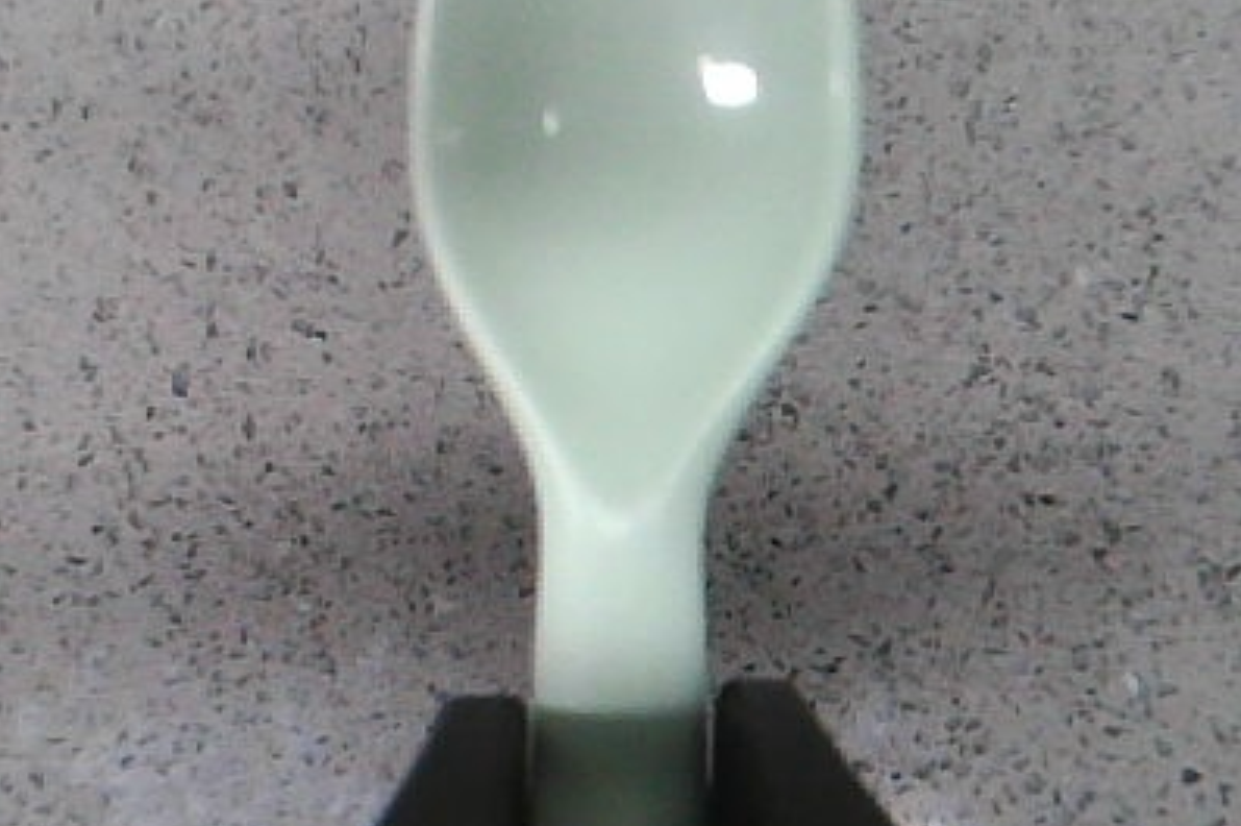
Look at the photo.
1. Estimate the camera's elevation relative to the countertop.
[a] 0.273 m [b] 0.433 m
[a]
